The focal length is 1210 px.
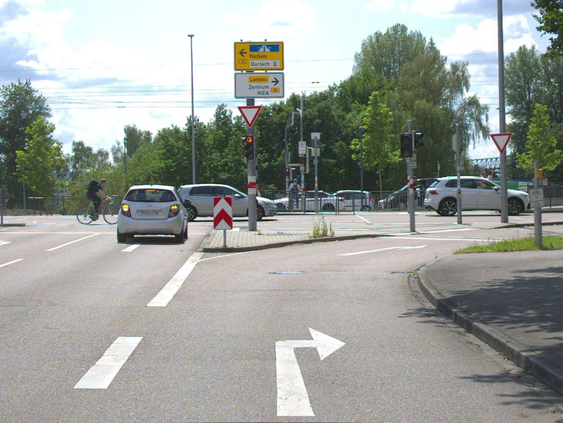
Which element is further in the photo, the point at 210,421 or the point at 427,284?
the point at 427,284

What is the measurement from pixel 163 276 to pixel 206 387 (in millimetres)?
10678

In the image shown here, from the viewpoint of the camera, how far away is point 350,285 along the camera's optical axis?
59.8 feet

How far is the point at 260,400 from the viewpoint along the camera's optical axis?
853 cm

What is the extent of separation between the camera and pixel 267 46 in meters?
40.0

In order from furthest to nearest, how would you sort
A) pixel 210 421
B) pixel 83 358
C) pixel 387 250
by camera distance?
pixel 387 250, pixel 83 358, pixel 210 421

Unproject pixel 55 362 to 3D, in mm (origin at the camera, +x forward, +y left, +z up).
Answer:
(10157, 1905, -1268)

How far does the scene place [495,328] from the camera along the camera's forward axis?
12.2 m

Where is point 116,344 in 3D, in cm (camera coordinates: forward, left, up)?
(1135, 155, -124)

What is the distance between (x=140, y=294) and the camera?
16711 mm

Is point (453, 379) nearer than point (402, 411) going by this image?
No

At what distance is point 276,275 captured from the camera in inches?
792

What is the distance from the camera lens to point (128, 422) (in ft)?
25.3

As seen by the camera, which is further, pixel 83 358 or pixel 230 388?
pixel 83 358

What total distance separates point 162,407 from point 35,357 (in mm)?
2657

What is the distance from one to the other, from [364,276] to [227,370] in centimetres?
1022

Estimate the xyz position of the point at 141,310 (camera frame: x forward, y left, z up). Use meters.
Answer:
(14.45, 1.68, -1.17)

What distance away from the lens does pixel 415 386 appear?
30.2ft

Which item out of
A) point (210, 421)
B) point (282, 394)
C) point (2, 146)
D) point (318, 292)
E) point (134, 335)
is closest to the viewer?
point (210, 421)

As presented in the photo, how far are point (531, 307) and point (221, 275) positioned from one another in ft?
25.5

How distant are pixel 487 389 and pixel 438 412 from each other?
1.13 m

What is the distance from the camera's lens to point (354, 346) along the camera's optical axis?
11.4 metres

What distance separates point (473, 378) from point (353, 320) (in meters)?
4.12
